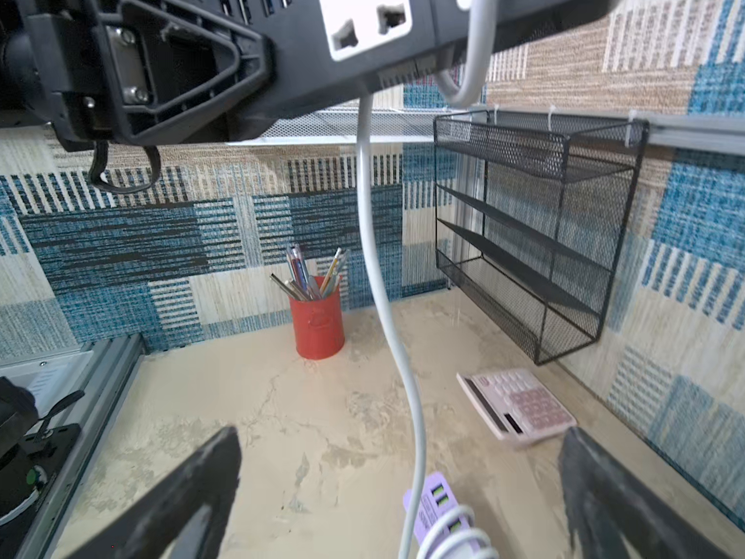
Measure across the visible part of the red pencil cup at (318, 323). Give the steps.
Actual size: about 8.4 cm
Endpoints: (293, 328), (341, 320)
Size in pixels = sqrt((341 - 293)^2 + (328 - 320)^2) = 49 px
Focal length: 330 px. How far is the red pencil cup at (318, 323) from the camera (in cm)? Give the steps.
Distance = focal length * actual size / size in pixels = 330 * 8.4 / 49 = 56.6 cm
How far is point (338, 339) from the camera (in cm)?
61.9
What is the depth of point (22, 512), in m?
0.373
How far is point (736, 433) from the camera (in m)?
0.379
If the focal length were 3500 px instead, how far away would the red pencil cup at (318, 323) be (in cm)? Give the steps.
Distance = focal length * actual size / size in pixels = 3500 * 8.4 / 49 = 600.0 cm
